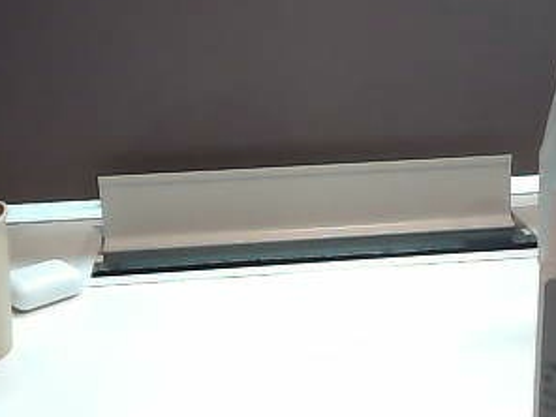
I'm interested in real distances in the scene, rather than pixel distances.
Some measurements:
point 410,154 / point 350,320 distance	252 millimetres.
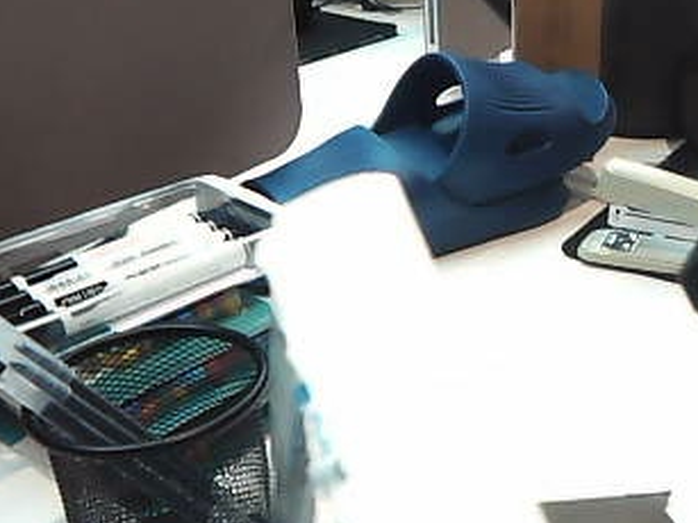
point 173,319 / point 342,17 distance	844 millimetres.
